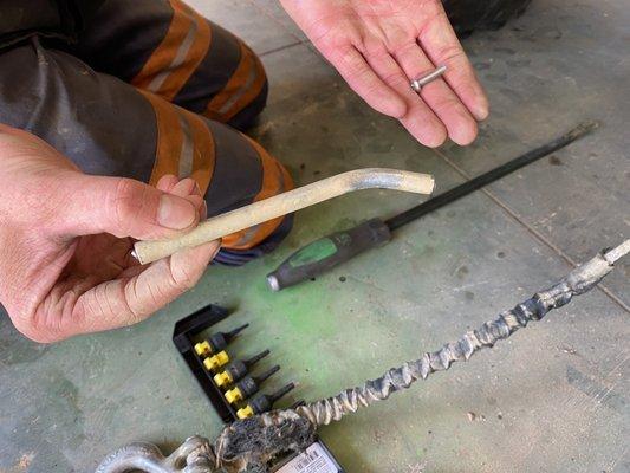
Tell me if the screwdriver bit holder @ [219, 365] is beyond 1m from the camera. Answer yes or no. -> no
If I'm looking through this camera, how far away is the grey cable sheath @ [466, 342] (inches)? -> Close to 22.7in.
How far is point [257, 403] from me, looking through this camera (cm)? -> 61.4cm.
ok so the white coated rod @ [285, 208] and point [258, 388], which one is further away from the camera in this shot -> Point [258, 388], by depth.
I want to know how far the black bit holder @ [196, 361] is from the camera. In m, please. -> Roughly 0.647m.
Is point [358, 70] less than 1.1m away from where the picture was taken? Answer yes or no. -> yes
